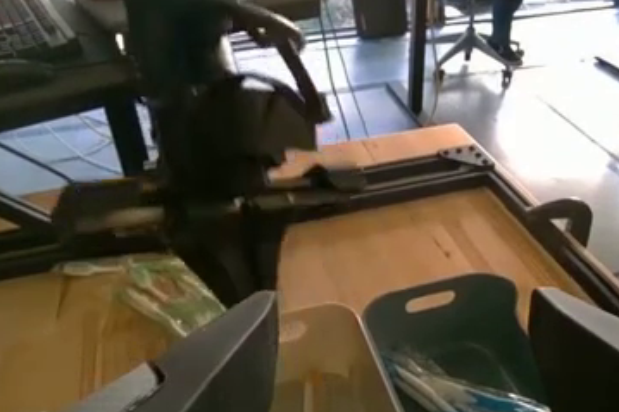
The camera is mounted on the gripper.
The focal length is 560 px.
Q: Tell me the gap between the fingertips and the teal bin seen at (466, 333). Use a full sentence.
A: Right now, the teal bin seen at (466, 333) is 16.8in from the gripper tips.
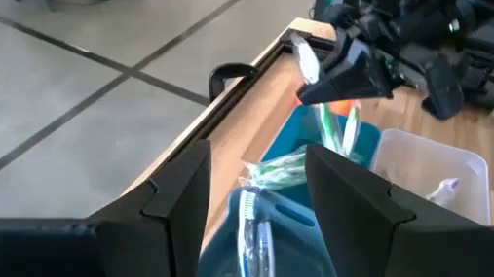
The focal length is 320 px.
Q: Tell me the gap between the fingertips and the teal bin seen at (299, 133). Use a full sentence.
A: Right now, the teal bin seen at (299, 133) is 16.3in from the gripper tips.
